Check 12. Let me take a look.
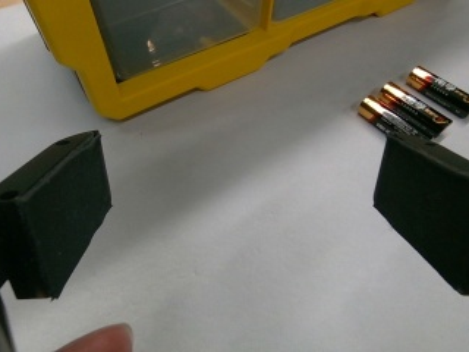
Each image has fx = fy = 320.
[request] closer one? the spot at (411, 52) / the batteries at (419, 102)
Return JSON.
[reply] {"result": "batteries at (419, 102)"}
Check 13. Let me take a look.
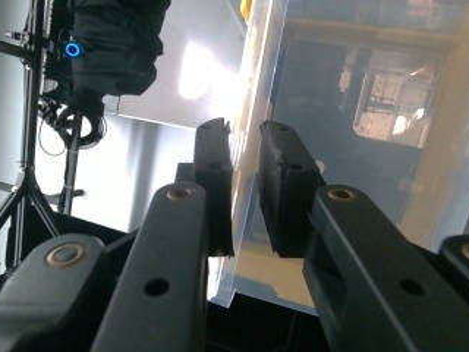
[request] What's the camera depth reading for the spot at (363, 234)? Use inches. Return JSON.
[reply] {"result_in": 2.7}
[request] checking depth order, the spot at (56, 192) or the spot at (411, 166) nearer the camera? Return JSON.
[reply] {"result": "spot at (411, 166)"}
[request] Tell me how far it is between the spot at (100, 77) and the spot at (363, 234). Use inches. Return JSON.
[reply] {"result_in": 67.8}
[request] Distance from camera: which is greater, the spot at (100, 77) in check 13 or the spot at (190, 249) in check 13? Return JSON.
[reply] {"result": "spot at (100, 77) in check 13"}
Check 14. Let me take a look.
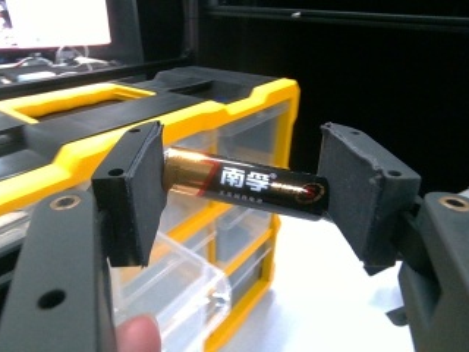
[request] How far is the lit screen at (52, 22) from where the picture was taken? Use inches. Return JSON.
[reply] {"result_in": 57.6}
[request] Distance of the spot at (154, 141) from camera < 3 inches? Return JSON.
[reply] {"result": false}
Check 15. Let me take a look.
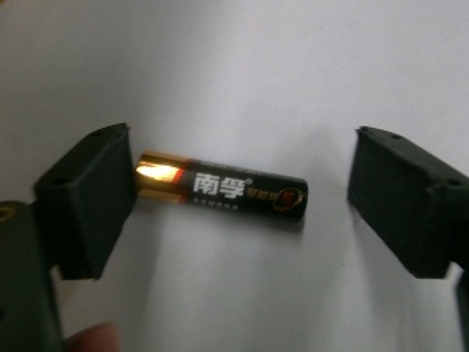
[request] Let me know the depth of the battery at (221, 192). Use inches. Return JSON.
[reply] {"result_in": 3.5}
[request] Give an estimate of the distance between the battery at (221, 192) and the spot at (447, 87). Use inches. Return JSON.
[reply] {"result_in": 3.7}
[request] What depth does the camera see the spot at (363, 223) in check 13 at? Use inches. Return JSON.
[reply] {"result_in": 2.8}
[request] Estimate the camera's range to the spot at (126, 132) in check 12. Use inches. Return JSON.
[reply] {"result_in": 8.2}
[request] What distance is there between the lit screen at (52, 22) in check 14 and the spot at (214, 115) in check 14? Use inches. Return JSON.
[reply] {"result_in": 64.2}
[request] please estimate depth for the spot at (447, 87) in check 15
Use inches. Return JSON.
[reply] {"result_in": 4.6}
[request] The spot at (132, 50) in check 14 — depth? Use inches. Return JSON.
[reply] {"result_in": 63.1}
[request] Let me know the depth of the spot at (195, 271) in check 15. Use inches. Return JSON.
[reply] {"result_in": 3.7}
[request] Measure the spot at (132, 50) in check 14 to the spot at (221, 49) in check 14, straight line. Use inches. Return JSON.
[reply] {"result_in": 19.1}
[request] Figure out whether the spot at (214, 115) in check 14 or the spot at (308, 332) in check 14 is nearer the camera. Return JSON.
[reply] {"result": "spot at (214, 115) in check 14"}
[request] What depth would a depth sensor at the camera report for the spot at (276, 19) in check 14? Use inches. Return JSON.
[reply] {"result_in": 50.7}
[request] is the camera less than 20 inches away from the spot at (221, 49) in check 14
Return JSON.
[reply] {"result": false}
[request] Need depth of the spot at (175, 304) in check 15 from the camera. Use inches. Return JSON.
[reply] {"result_in": 3.6}
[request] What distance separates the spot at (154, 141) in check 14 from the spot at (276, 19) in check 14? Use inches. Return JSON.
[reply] {"result_in": 53.2}
